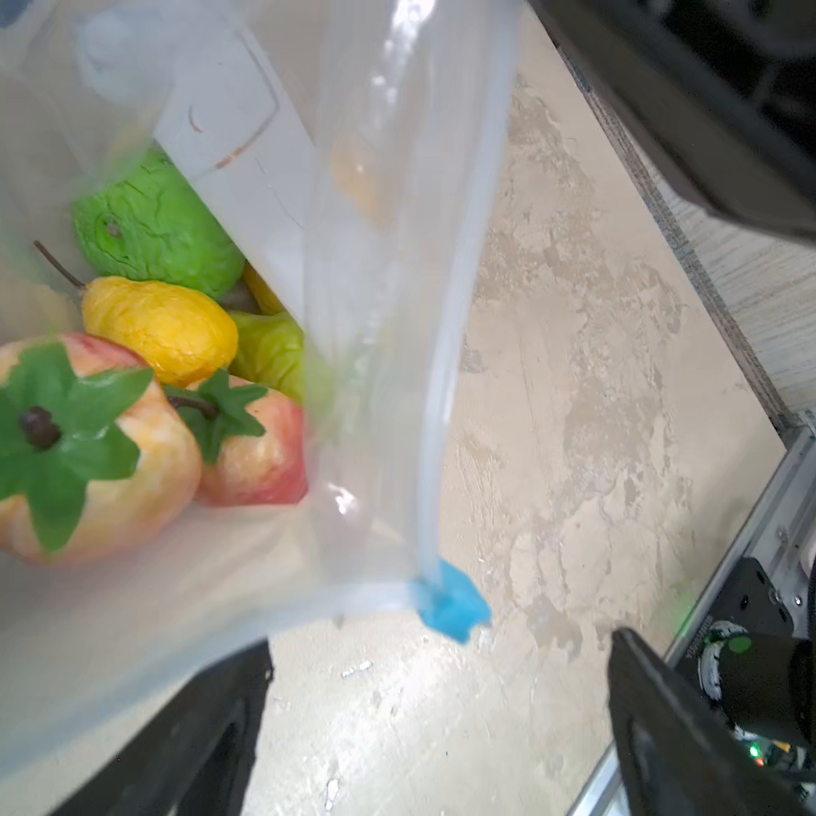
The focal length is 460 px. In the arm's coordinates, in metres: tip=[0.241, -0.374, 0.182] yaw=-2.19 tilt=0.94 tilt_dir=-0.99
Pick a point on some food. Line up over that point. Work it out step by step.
Food: pixel (71, 457)
Going straight down, the gripper lands at: (287, 623)
Offset right in the image ≈ -0.081 m
Offset up in the image ≈ 0.045 m
Image right, in the arm's axes = (cos(yaw), sin(yaw)) = (cos(-2.19), sin(-2.19)) = (-0.580, -0.814)
Image up, in the arm's axes = (-sin(yaw), cos(yaw)) = (0.814, -0.580)
Move = offset right × image right + offset up × image up = -0.081 × (-0.580, -0.814) + 0.045 × (0.814, -0.580) = (0.084, 0.040) m
Target = tip + move = (0.241, -0.374) + (0.084, 0.040) = (0.325, -0.334) m
Length of the move = √(0.084² + 0.040²) = 0.093 m
Lined up to begin with (within 0.02 m)? 0.093 ≥ 0.02, so no
